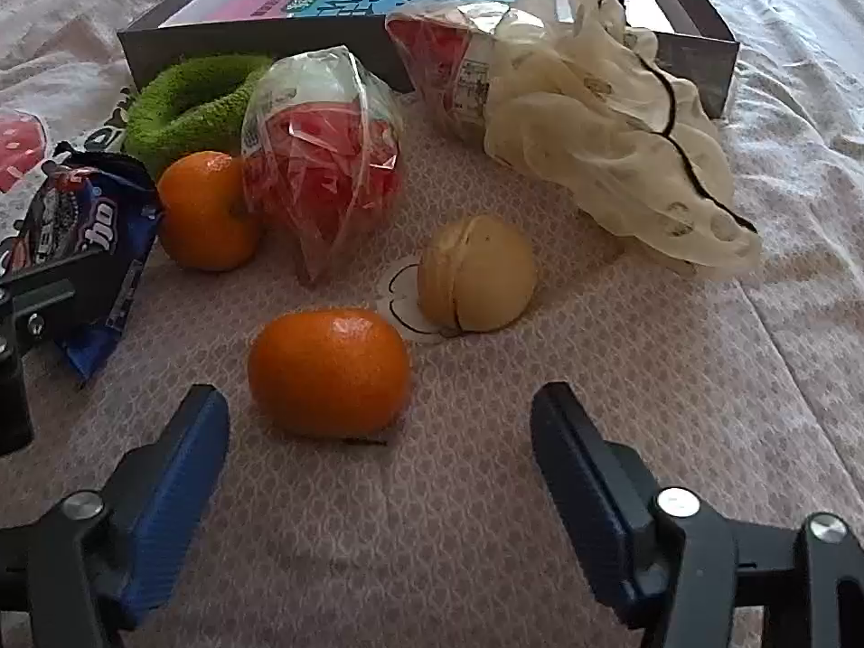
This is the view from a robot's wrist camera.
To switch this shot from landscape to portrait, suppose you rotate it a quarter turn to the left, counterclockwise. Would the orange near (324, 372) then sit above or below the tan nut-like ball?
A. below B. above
A
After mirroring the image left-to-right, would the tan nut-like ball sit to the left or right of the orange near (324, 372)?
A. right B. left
B
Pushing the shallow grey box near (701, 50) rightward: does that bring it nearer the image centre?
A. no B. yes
A
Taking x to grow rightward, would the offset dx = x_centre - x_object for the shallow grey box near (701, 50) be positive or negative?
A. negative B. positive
A
